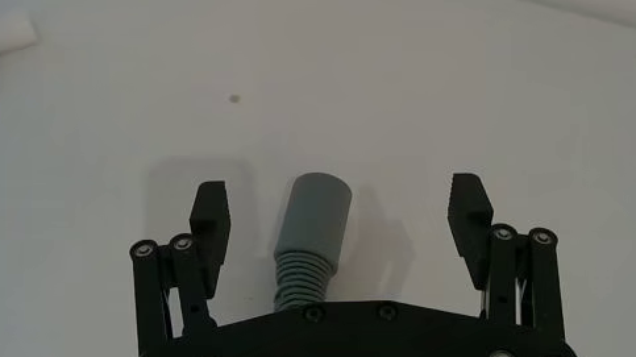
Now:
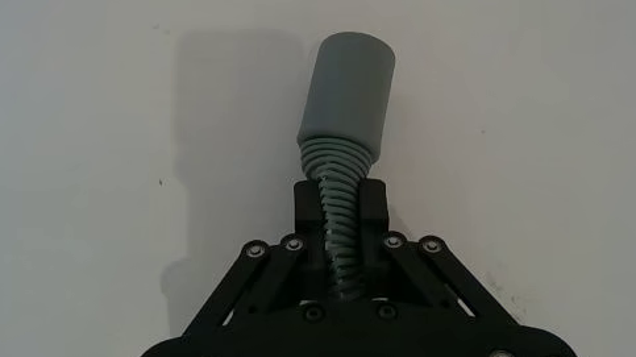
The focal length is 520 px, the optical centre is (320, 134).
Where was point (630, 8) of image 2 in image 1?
[517, 137]
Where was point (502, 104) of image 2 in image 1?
[422, 217]
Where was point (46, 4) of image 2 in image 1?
[54, 148]
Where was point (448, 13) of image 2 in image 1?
[377, 146]
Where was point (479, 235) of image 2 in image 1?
hidden
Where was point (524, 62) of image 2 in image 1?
[438, 183]
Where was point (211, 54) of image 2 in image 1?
[189, 186]
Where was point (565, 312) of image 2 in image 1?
out of view
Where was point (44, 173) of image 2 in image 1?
[50, 289]
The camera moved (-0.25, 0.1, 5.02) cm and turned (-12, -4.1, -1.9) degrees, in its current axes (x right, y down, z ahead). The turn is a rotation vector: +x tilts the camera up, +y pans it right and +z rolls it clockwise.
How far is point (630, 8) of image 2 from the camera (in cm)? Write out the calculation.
Match in image 1: (517, 137)
Lens distortion: small
Without the rotation = (517, 137) rotated by (12, 4.1, 1.9) degrees = (567, 33)
Parallax in x = 567 - 630 = -63 px
Pixels from centre = 567 - 320 = 247 px
Depth = (focal length × move right - pixels from centre × move ahead) / parallax = (520 × (-0.25) - 247 × 5.02) / (-63) = (-130 - 1239.94) / (-63) = -1369.94 / (-63) = 21.7 cm
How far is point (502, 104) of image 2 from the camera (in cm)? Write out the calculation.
Match in image 1: (422, 217)
Lens distortion: small
Without the rotation = (422, 217) rotated by (12, 4.1, 1.9) degrees = (459, 112)
Parallax in x = 459 - 502 = -43 px
Pixels from centre = 459 - 320 = 139 px
Depth = (focal length × move right - pixels from centre × move ahead) / parallax = (520 × (-0.25) - 139 × 5.02) / (-43) = (-130 - 697.78) / (-43) = -827.78 / (-43) = 19.3 cm
